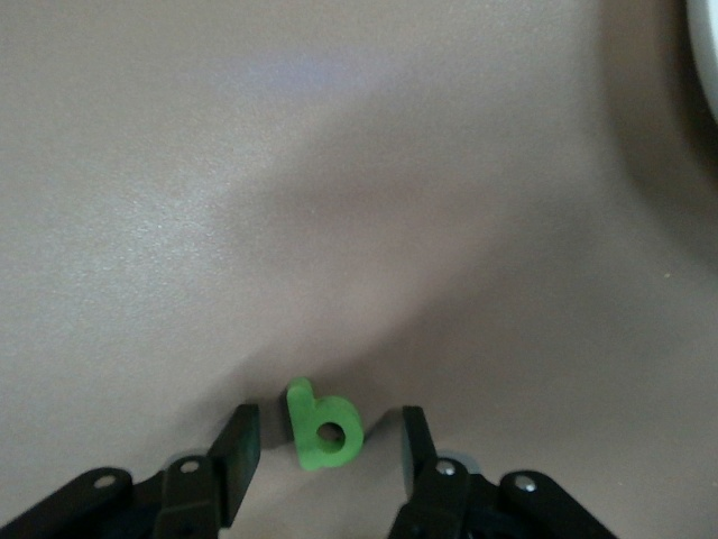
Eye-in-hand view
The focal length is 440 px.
Find the depth of the spot at (x=290, y=99).
Answer: 143 millimeters.
the spot at (x=410, y=502) further from lens than the spot at (x=75, y=177)
Answer: No.
Now find how far the spot at (x=535, y=367) is from the spot at (x=14, y=387).
Answer: 190 millimeters.
How far from the camera would you say the spot at (x=645, y=204) is?
Answer: 152 millimeters.
